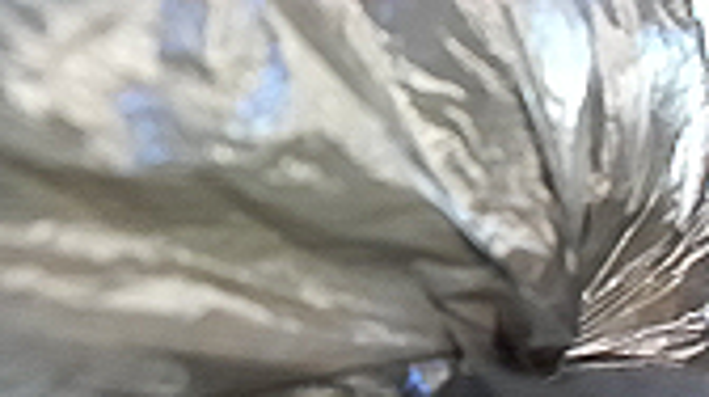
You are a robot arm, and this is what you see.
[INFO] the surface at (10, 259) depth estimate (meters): 0.123
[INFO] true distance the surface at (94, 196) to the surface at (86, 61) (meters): 0.046
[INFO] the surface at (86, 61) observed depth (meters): 0.128
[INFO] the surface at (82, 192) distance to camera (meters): 0.134
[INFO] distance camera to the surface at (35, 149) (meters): 0.125
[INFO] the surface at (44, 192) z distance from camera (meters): 0.129
